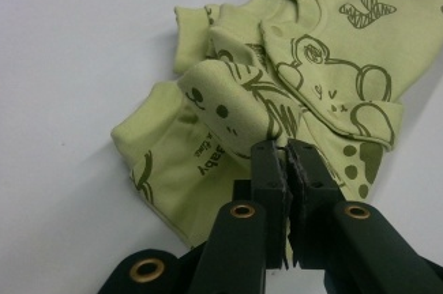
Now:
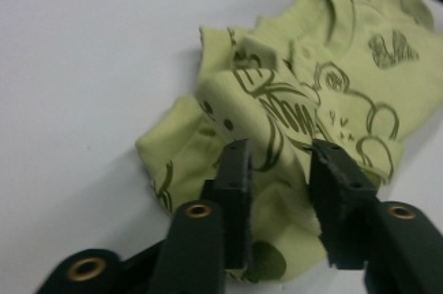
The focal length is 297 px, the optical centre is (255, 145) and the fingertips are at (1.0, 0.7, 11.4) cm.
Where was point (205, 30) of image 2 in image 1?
[180, 11]
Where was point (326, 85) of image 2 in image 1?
[306, 58]
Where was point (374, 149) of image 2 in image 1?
[369, 115]
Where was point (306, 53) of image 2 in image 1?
[277, 32]
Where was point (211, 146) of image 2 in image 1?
[193, 133]
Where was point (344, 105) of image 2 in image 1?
[328, 76]
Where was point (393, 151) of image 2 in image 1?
[390, 114]
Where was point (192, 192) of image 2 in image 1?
[174, 181]
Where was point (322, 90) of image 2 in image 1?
[302, 65]
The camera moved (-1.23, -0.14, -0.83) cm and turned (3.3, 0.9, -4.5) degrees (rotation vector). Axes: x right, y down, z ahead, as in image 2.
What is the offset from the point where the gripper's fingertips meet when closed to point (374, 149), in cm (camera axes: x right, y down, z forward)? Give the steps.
In image 1: (369, 115)
Lens distortion: small
With the camera's turn undone = (369, 115) rotated by (-3.3, -0.9, 4.5) degrees = (365, 141)
Disparity in x = 365 − 374 = -9 px, too small to triangulate
Estimated depth ≈ 18.6 cm
Right of the camera = (x − centre x) × depth ÷ focal length = (374 − 255) × 18.6 ÷ 297 = 7.5 cm
Down from the camera = (y − centre y) × depth ÷ focal length = (149 − 145) × 18.6 ÷ 297 = 0.3 cm
From the fingertips = (right, down, depth) − fingertips = (7.5, 0.3, 18.6) − (1.0, 0.7, 11.4) = (6.5, -0.4, 7.2) cm
Between the fingers? no
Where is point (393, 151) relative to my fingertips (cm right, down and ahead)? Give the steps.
In image 1: (390, 114)
Lens distortion: small
With the camera's turn undone = (390, 114) rotated by (-3.3, -0.9, 4.5) degrees = (385, 142)
Disparity in y = 142 − 151 = -9 px, too small to triangulate
Estimated depth ≈ 18.9 cm
Right of the camera = (x − centre x) × depth ÷ focal length = (393 − 255) × 18.9 ÷ 297 = 8.8 cm
Down from the camera = (y − centre y) × depth ÷ focal length = (151 − 145) × 18.9 ÷ 297 = 0.4 cm
From the fingertips = (right, down, depth) − fingertips = (8.8, 0.4, 18.9) − (1.0, 0.7, 11.4) = (7.8, -0.3, 7.5) cm
Between the fingers? no
